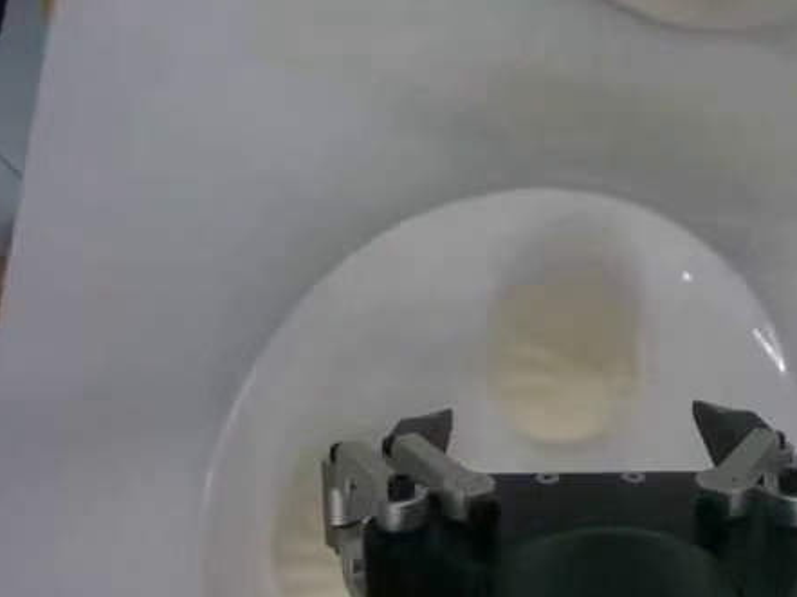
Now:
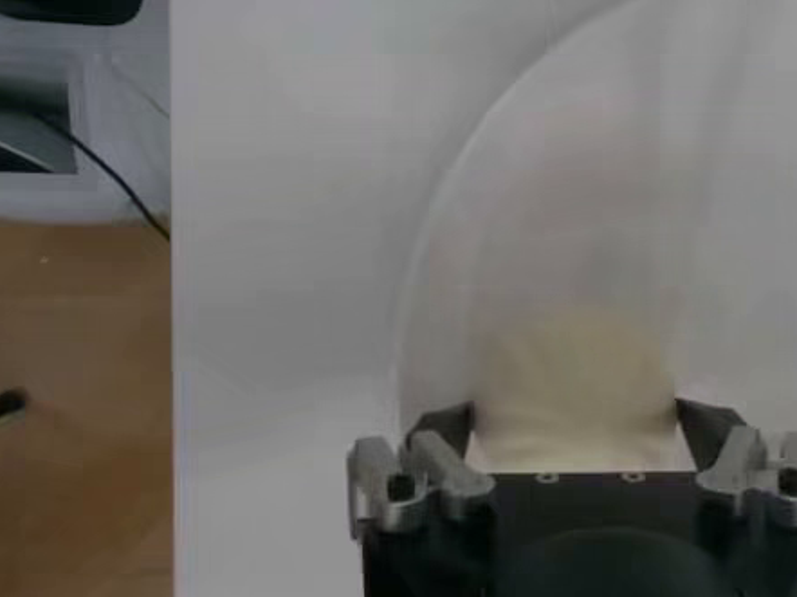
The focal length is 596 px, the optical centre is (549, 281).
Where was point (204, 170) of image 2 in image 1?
[39, 304]
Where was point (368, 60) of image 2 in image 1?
[217, 220]
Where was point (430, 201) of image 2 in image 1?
[259, 345]
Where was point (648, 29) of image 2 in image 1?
[462, 223]
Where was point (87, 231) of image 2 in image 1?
out of view
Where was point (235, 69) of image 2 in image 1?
[86, 216]
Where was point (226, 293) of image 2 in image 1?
[43, 419]
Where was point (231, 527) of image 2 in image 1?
out of view
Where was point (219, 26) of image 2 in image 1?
[75, 177]
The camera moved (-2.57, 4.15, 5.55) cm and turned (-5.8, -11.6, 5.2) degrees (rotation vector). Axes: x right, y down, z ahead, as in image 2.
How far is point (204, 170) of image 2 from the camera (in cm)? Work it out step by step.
Same point in image 1: (39, 304)
Lens distortion: small
With the camera's turn undone = (39, 304) rotated by (5.8, 11.6, -5.2) degrees = (221, 279)
Parallax in y = 279 - 170 = 109 px
Pixels from centre = 279 - 281 = -2 px
Depth = (focal length * move down - pixels from centre * move ahead) / parallax = (596 * 4.15 - (-2) * 5.55) / 109 = (2473.4 - (-11.1)) / 109 = 2484.5 / 109 = 22.8 cm
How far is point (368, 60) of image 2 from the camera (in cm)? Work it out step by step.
Same point in image 1: (217, 220)
Lens distortion: small
With the camera's turn undone = (217, 220) rotated by (5.8, 11.6, -5.2) degrees = (351, 189)
Parallax in y = 189 - 60 = 129 px
Pixels from centre = 189 - 281 = -92 px
Depth = (focal length * move down - pixels from centre * move ahead) / parallax = (596 * 4.15 - (-92) * 5.55) / 129 = (2473.4 - (-510.6)) / 129 = 2984 / 129 = 23.1 cm
